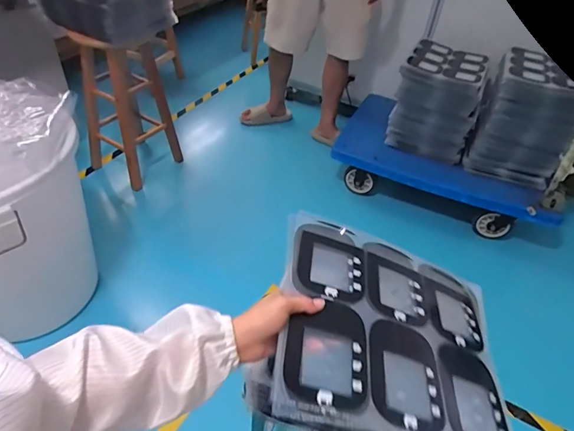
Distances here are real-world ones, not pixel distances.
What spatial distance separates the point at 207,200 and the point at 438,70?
1084 millimetres

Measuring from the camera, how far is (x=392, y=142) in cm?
165.1

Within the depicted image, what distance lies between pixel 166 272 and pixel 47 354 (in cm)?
150.1

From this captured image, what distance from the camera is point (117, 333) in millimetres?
415

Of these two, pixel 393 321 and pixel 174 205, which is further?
pixel 174 205

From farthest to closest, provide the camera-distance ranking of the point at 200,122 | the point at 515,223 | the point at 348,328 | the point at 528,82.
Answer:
the point at 200,122 → the point at 515,223 → the point at 528,82 → the point at 348,328

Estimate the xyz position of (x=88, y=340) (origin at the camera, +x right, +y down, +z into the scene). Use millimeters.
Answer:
(-190, 120, 387)

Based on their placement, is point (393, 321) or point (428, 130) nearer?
point (393, 321)

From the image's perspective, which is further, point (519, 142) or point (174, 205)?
point (174, 205)

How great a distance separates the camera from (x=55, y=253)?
4.052ft

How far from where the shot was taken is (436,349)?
52.1 cm

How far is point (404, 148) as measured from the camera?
5.375ft

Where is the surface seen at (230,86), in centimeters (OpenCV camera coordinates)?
(-36.7, -84.4, 264.0)

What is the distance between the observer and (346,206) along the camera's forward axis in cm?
180.6

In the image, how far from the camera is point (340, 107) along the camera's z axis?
214.5 centimetres

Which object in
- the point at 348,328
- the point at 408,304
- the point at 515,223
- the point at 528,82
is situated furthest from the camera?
the point at 515,223

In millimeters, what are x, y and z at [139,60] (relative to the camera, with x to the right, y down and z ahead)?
(-839, -884, 2303)

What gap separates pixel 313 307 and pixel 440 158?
4.257 feet

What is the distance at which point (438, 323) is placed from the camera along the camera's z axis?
555mm

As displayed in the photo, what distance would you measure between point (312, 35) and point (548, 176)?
113.3 centimetres

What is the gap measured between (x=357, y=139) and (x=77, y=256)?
1160mm

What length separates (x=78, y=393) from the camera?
36.1 cm

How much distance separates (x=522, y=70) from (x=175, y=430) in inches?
60.50
